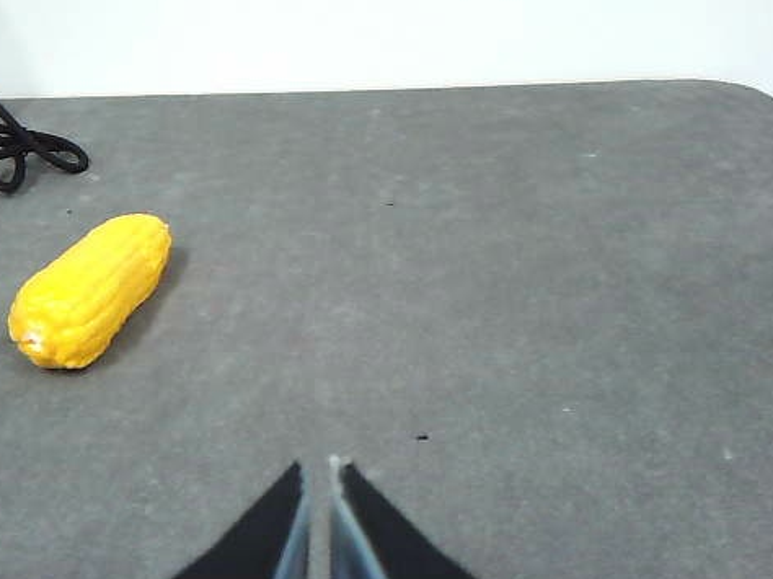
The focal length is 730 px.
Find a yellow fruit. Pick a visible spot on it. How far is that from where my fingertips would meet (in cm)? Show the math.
Where the fingertips would meet: at (326, 478), depth ≈ 13.4 cm
Yellow fruit: at (77, 302), depth ≈ 34.3 cm
Ahead = object depth - fingertip depth = 34.3 - 13.4 = 20.9 cm
Right of the fingertips ≈ -11.7 cm
Down from the fingertips ≈ -4.2 cm
Total distance = √(ahead² + right² + down²) = √(20.9² + (-11.7)² + (-4.2)²) = 24.3 cm
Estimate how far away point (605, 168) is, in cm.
55.4
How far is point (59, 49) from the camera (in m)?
0.716
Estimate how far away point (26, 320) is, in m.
0.336
